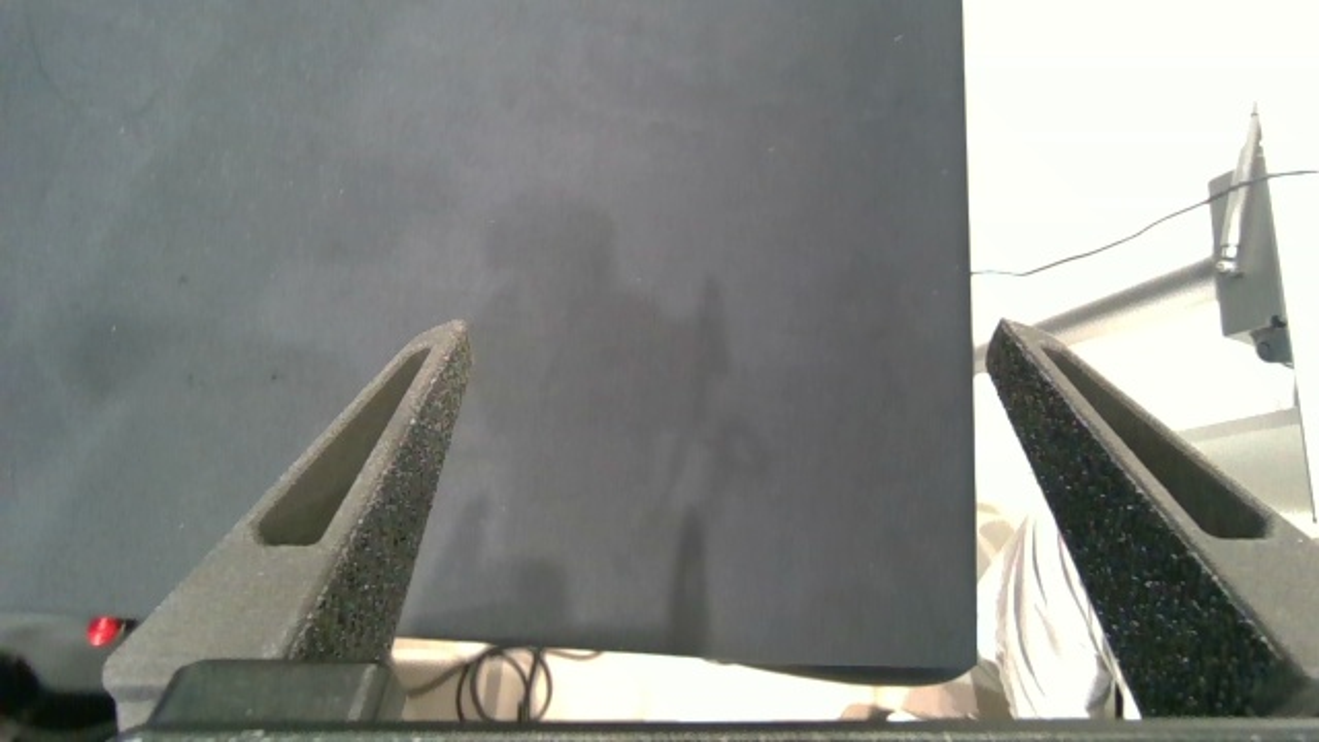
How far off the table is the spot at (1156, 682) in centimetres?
25.8
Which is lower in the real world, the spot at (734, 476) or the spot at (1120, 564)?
spot at (734, 476)
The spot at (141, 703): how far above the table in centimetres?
25.0
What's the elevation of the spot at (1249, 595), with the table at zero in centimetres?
27.3
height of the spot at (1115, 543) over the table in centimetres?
25.4
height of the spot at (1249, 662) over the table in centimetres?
27.3
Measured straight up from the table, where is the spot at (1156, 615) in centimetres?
26.0
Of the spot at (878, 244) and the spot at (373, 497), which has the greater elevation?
spot at (373, 497)
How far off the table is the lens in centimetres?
32.8
